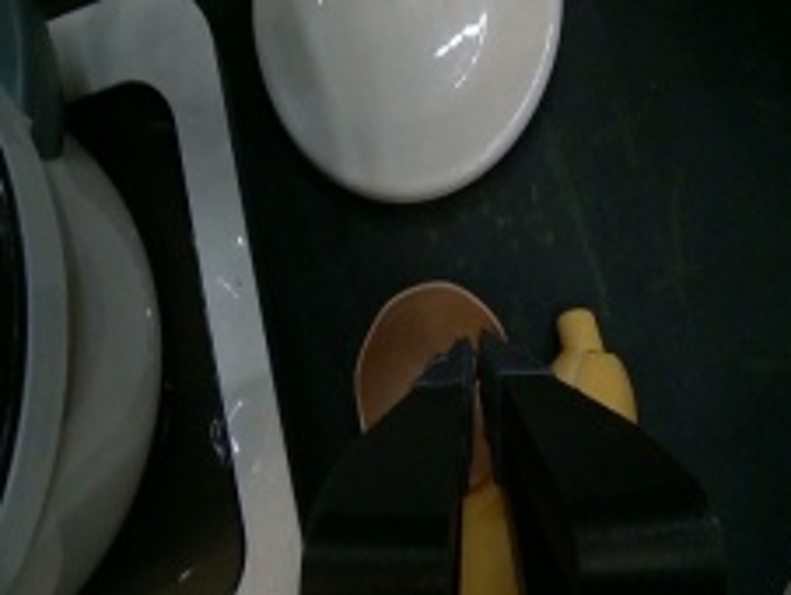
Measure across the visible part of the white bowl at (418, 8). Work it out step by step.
Physical span ≈ 9.7 cm
Opposite edges: (253, 26), (558, 26)
Apparent span = 558 - 253 = 305 px
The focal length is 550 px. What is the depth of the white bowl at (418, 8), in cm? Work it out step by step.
Distance from the camera = focal length * physical span / apparent span = 550 * 9.7 / 305 = 17.5 cm
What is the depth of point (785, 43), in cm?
18.2
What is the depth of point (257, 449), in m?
0.142
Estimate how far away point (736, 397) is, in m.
0.169
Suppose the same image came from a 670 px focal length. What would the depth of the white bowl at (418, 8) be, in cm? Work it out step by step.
Distance from the camera = focal length * physical span / apparent span = 670 * 9.7 / 305 = 21.3 cm
